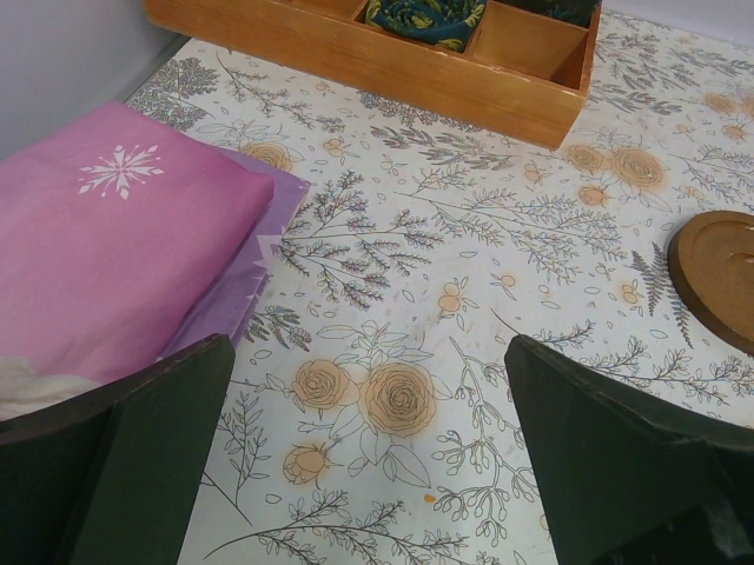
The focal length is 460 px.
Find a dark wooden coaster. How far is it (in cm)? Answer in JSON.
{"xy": [710, 253], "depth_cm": 29.9}
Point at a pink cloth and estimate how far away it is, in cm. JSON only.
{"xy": [124, 214], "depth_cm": 21.7}
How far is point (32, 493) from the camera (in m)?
0.07
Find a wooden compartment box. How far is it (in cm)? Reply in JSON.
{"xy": [516, 82], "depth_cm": 31.3}
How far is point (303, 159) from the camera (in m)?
0.31
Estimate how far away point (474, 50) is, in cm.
36.5
